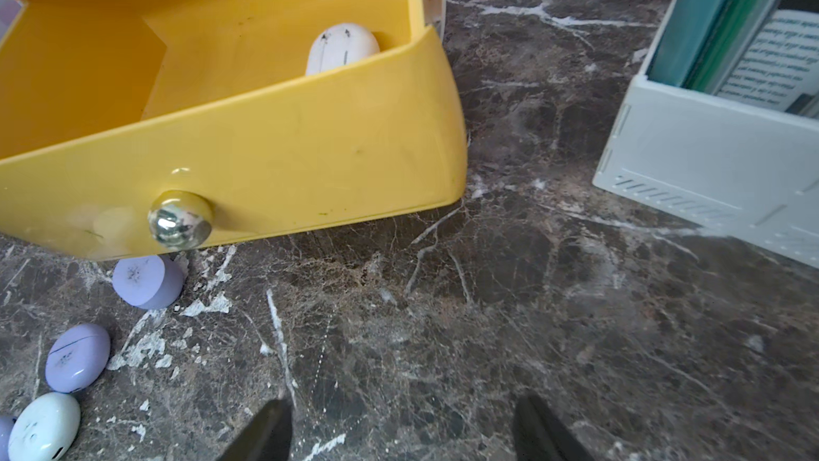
Question: How far from the tips of my gripper is the small metal knob? A rough figure will do.
Answer: Estimated at 0.11 m.

Question: how much the gripper must go left-right, up-down and front-back for touching the white shell at (45, 428)? A rough figure will do.
Answer: 0.26 m left, 0.16 m down and 0.10 m forward from the fingertips.

